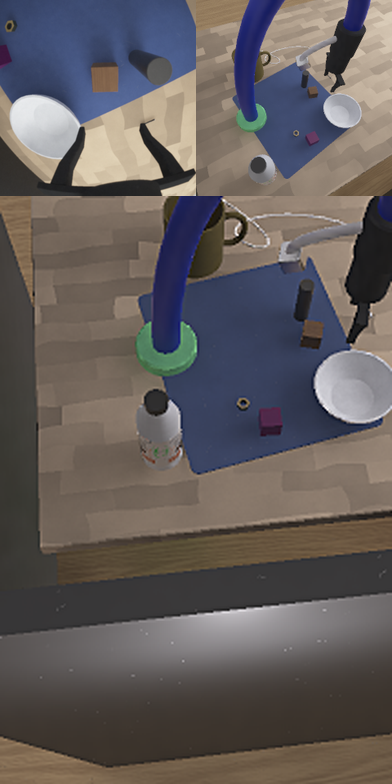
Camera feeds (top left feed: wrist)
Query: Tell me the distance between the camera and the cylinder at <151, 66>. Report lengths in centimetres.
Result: 8.2
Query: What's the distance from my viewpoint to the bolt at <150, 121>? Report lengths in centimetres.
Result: 18.9
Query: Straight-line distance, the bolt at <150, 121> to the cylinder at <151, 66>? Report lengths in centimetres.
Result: 13.1
